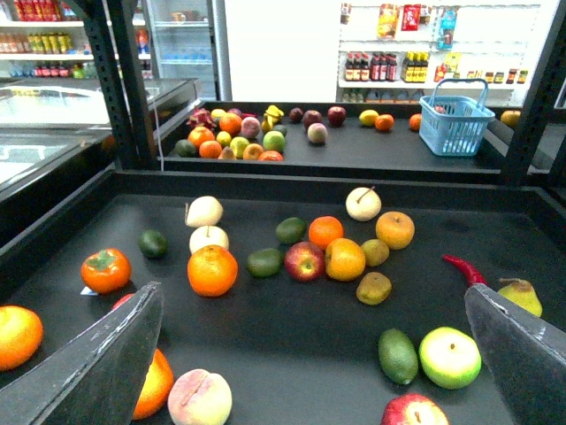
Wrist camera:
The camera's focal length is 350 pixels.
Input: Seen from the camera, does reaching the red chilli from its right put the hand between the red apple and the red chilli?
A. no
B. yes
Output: A. no
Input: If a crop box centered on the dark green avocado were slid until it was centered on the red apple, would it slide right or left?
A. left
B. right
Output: A. left
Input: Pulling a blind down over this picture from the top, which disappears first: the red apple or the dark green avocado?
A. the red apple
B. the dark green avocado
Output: A. the red apple
